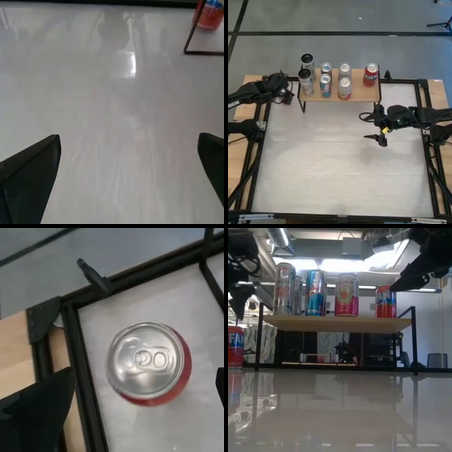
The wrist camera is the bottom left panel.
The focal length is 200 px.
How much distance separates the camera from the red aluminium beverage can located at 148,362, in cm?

13.2 cm

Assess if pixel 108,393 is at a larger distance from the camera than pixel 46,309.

No

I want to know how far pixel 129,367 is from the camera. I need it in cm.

13.7 cm

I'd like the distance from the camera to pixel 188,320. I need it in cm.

25.5 cm

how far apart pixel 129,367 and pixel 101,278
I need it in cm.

18.0 cm

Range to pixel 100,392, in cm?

26.4 cm

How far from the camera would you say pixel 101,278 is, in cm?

28.2 cm

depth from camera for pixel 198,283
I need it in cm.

26.6 cm

